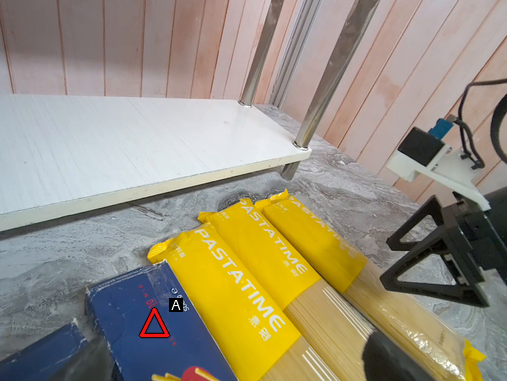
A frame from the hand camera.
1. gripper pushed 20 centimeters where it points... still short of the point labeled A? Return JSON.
{"value": false}
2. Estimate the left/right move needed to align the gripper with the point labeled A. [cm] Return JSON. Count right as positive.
{"right_cm": -6}
